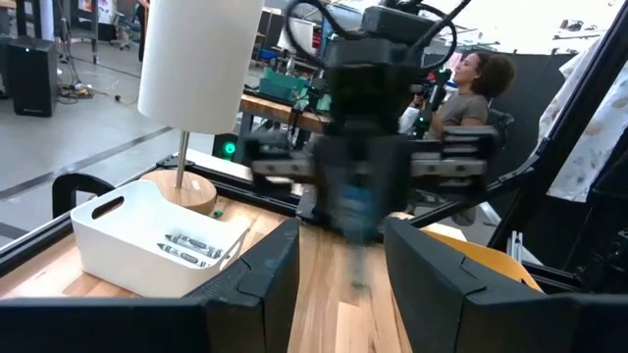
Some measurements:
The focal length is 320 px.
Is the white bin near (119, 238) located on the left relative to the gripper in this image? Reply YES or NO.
YES
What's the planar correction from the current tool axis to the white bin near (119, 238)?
left: 240 mm; down: 135 mm
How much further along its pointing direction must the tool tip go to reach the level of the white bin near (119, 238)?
224 mm
